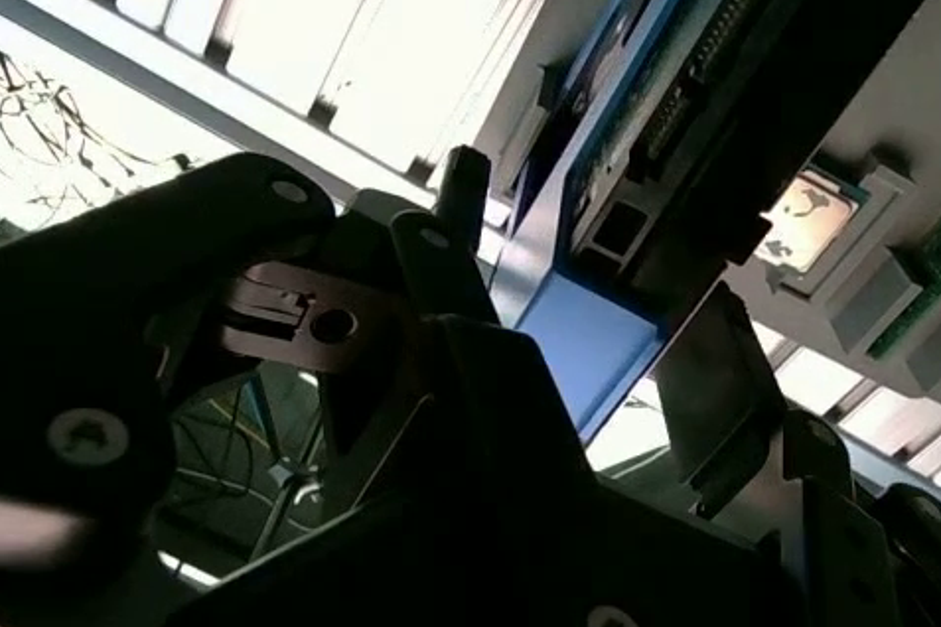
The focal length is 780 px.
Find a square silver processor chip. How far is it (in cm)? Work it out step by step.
Location: (811, 213)
Edges: (769, 263), (835, 185)
Apparent size = √((835 − 769)² + (263 − 185)²) = 102 px
Actual size ≈ 3.4 cm
Depth = focal length × actual size / apparent size = 780 × 3.4 / 102 = 26.0 cm
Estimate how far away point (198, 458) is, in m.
1.554
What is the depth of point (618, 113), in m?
0.141
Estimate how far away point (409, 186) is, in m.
0.288
